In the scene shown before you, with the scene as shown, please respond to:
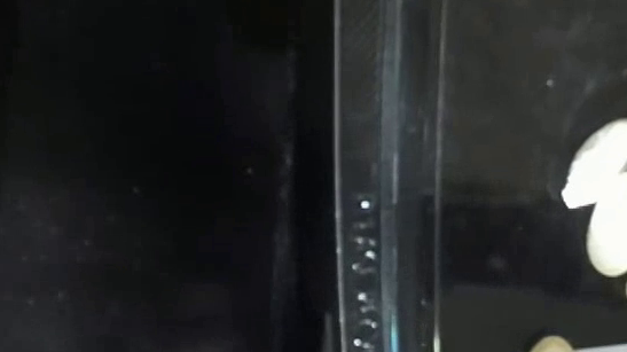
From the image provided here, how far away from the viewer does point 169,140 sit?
0.156m

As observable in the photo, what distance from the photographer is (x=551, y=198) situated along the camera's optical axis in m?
0.173

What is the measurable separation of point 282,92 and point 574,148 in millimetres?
62

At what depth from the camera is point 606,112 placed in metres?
0.172

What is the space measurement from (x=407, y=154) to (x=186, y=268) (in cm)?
4.8

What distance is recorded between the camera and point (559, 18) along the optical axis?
0.546 feet

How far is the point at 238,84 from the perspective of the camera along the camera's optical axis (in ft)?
0.515

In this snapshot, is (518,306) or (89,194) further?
(518,306)

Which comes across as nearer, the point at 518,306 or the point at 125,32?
the point at 125,32

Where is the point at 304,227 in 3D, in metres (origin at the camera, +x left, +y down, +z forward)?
(0.002, 0.010, 0.164)

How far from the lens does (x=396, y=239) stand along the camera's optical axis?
0.168 meters

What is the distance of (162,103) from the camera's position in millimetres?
155

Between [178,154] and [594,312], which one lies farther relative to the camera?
[594,312]

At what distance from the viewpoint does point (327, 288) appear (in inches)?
6.58

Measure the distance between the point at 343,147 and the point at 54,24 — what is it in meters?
0.054

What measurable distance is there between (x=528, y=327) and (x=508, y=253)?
0.018m

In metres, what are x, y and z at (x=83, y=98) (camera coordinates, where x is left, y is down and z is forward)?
(0.039, -0.013, 0.152)
